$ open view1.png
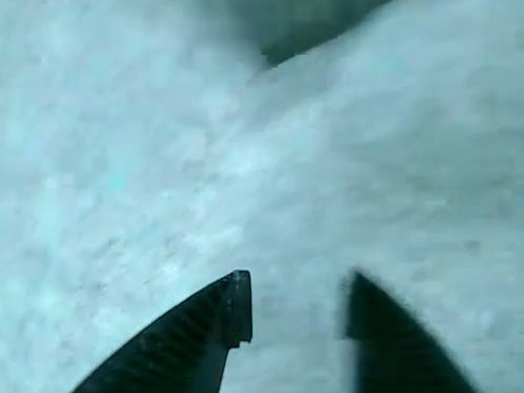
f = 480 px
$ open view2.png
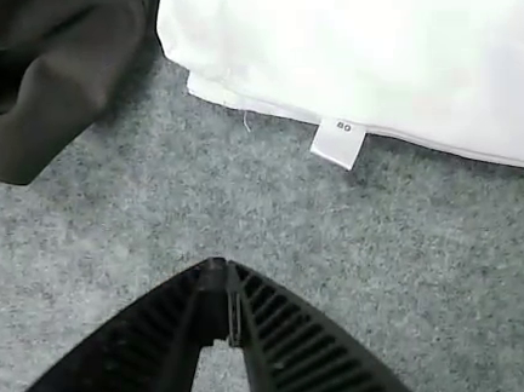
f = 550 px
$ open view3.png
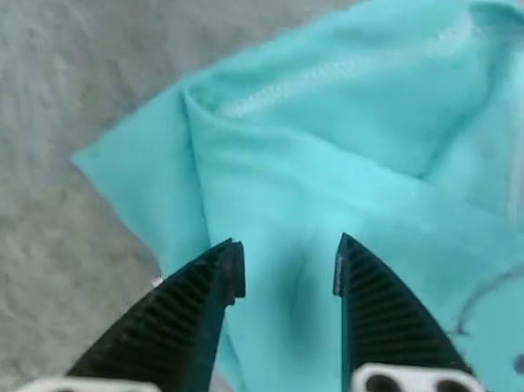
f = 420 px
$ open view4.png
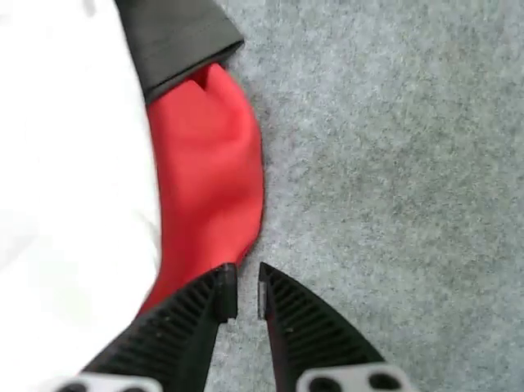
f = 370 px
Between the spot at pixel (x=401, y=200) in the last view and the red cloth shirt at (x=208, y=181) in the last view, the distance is 0.10 m.
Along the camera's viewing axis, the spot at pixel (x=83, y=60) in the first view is 0.15 m out.
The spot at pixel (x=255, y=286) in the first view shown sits 0.18 m from the camera.
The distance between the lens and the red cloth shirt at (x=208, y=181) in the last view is 0.16 m.
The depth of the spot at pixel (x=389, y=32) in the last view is 0.17 m.
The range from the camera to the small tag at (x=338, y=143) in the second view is 0.19 m.
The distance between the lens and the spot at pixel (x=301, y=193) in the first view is 0.17 m.
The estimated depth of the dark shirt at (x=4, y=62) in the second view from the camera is 0.17 m.
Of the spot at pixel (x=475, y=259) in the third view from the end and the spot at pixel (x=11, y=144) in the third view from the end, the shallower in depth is the spot at pixel (x=11, y=144) in the third view from the end.
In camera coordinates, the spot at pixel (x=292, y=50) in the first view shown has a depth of 0.15 m.
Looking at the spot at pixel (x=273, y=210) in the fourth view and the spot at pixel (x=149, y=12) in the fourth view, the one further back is the spot at pixel (x=273, y=210) in the fourth view.
